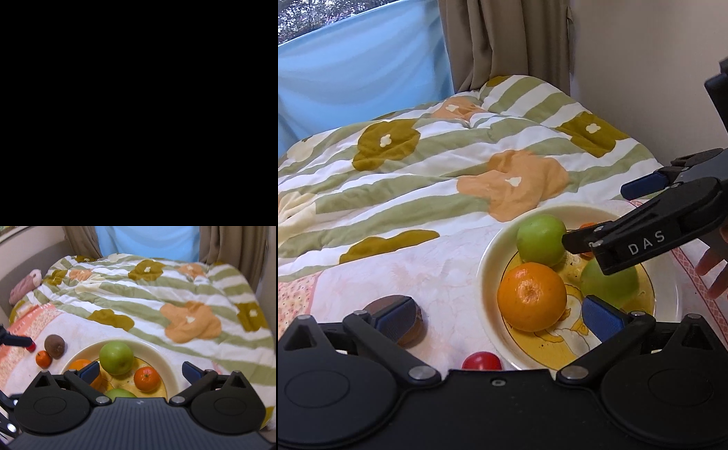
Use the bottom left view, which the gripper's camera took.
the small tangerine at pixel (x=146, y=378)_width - 4 centimeters
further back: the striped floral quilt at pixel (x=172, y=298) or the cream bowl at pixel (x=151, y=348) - the striped floral quilt
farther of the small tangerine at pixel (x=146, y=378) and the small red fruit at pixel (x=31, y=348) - the small red fruit
